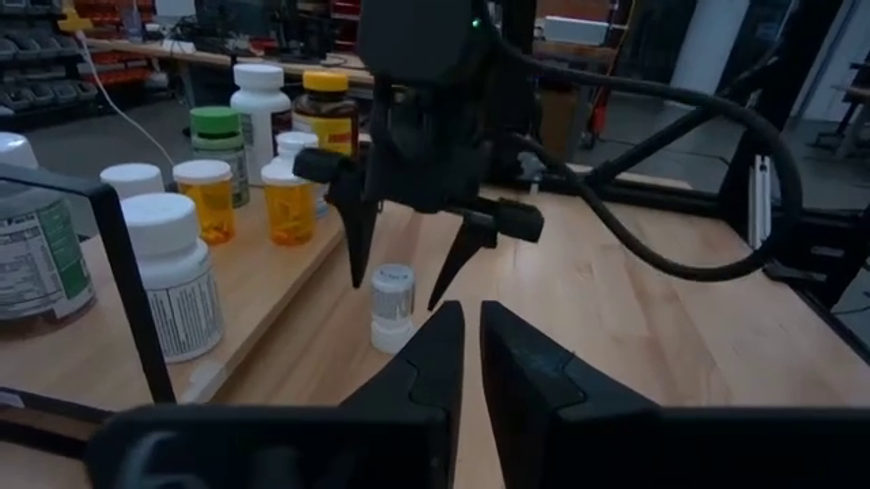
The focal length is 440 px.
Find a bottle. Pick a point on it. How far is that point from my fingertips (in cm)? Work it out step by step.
Where the fingertips would meet: at (478, 325), depth ≈ 11.0 cm
Bottle: at (392, 304), depth ≈ 33.7 cm
Forward = object depth − fingertip depth = 33.7 − 11.0 = 22.7 cm
Right of the fingertips ≈ -4.5 cm
Down from the fingertips ≈ 2.4 cm
Distance = √(forward² + right² + down²) = √(22.7² + (-4.5)² + 2.4²) = 23.3 cm
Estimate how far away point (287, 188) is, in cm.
37.8
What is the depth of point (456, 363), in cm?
7.4
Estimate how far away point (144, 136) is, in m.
3.220
